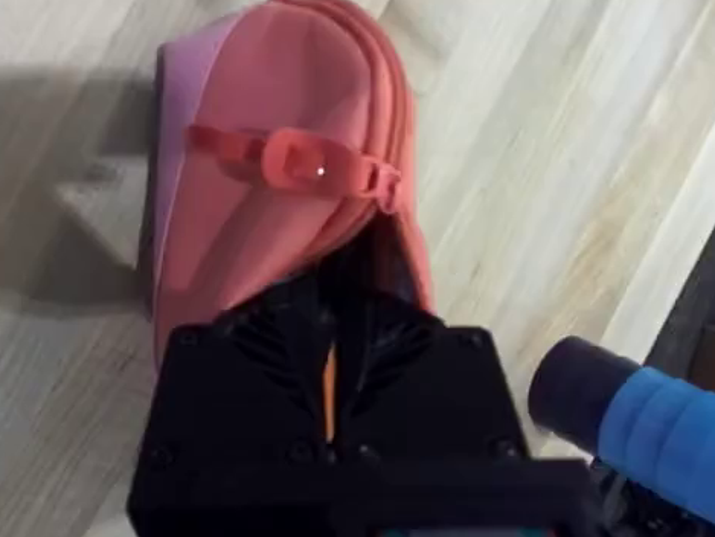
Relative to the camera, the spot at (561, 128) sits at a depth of 0.36 meters.
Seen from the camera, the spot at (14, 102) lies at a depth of 0.19 meters.
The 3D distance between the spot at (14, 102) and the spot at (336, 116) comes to 0.11 meters.
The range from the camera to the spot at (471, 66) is 0.30 meters.
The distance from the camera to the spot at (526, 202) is 0.36 meters.
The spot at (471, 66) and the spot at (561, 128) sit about 0.09 meters from each other.
